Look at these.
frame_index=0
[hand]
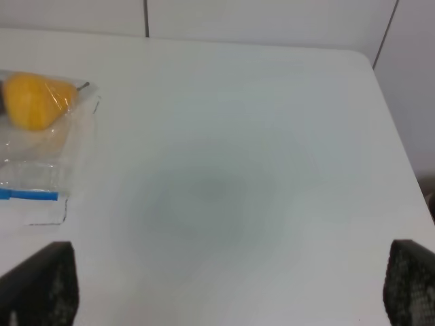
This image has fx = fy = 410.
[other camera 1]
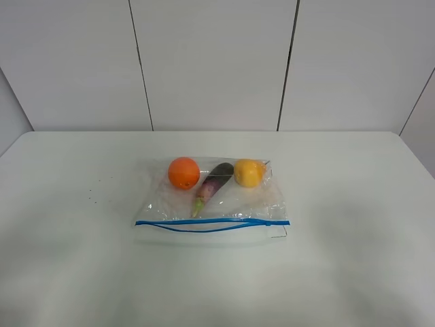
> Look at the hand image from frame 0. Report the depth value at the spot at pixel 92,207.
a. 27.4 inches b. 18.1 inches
b.
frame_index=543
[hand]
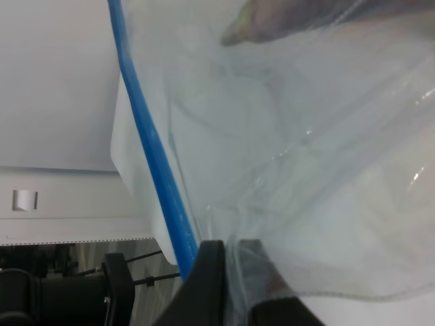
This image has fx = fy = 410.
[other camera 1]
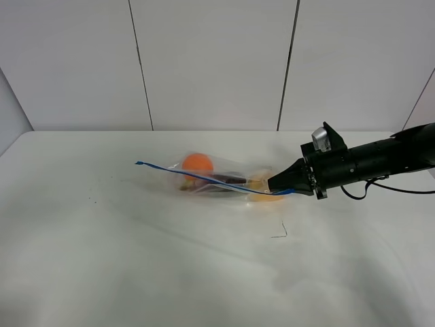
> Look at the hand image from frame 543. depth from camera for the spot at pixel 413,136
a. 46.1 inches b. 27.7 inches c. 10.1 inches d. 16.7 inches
c.
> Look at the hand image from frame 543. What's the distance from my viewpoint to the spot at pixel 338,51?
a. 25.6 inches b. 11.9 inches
b.
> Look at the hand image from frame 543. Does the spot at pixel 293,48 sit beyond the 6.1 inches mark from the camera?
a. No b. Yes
b.
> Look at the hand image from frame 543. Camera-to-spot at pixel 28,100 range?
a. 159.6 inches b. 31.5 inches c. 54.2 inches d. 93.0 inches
b.
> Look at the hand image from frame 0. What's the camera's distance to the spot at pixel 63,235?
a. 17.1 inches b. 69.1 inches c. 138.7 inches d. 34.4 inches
a.
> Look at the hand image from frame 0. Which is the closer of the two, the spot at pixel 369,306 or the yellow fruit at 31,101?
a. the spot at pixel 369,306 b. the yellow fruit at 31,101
a.
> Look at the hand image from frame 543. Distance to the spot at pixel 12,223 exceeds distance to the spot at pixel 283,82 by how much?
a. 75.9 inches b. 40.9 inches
b.
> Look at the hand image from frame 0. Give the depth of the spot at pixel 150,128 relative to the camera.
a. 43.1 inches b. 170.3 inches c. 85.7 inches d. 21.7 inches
d.
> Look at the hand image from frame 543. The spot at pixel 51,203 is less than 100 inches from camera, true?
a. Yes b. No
a.
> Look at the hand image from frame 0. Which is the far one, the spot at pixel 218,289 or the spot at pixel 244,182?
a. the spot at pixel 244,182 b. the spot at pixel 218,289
a.
